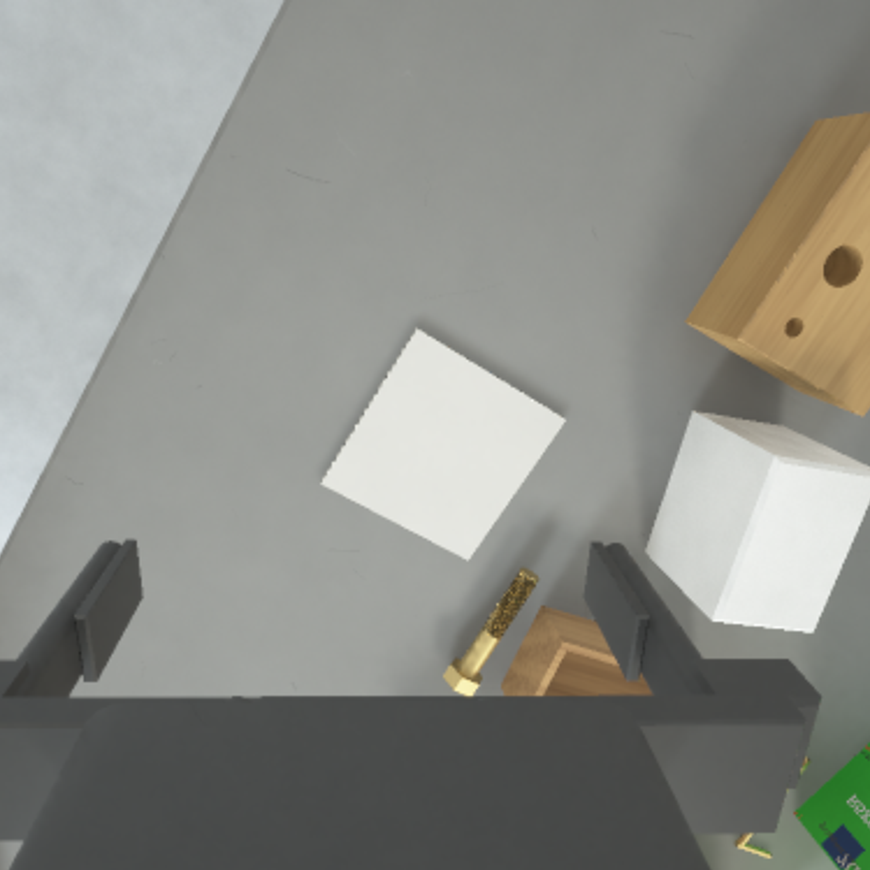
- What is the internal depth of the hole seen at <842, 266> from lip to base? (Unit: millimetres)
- 11 millimeters
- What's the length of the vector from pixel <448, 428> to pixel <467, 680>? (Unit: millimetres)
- 94 millimeters
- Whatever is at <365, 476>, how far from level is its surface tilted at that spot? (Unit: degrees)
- 0°
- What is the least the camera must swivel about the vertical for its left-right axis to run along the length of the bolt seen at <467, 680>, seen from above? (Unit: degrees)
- 60°
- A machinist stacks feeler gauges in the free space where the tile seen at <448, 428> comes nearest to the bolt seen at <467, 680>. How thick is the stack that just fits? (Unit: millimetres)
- 17 millimeters
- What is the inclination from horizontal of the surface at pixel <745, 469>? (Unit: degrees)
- 90°
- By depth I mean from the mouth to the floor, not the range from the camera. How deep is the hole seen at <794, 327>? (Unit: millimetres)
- 4 millimeters
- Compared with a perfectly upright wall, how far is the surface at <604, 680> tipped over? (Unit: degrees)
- 90°
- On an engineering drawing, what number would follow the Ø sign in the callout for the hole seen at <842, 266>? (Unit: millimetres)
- 12 millimeters
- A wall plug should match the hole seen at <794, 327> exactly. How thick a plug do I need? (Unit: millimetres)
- 6 millimeters
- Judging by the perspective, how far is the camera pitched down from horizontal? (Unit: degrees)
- 69°
